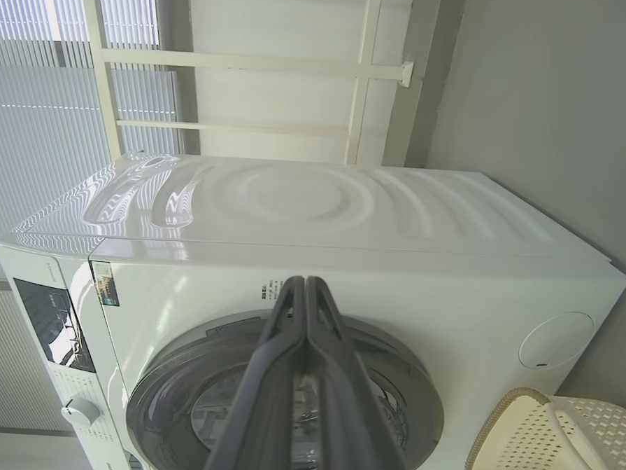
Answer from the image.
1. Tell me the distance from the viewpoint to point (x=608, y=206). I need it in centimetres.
48.1
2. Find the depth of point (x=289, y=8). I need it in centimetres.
95.0
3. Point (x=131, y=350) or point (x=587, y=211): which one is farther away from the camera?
point (x=587, y=211)
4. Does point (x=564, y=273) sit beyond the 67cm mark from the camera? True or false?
false
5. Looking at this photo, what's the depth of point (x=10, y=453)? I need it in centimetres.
174.8
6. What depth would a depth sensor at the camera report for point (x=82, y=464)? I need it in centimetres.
178.2
